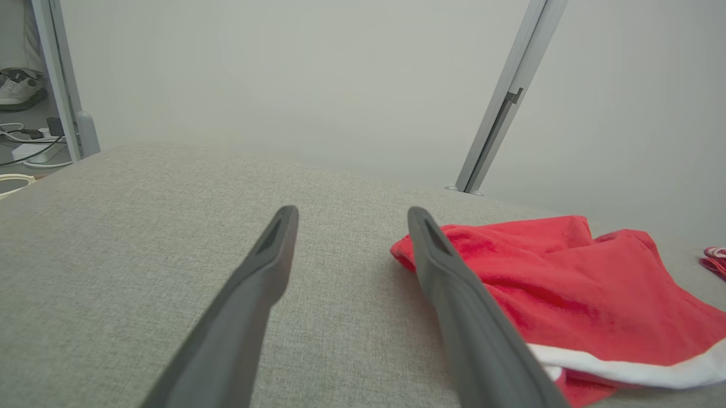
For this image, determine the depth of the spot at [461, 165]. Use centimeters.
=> Approx. 72.8 centimeters.
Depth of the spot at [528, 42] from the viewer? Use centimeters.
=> Approx. 58.1 centimeters.
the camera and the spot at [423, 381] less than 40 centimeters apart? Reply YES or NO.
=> YES.
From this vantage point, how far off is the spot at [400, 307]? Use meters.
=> Approx. 0.225 meters.
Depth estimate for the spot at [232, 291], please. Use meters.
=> Approx. 0.068 meters.
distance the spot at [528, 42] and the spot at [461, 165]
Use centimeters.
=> Approx. 29.5 centimeters.
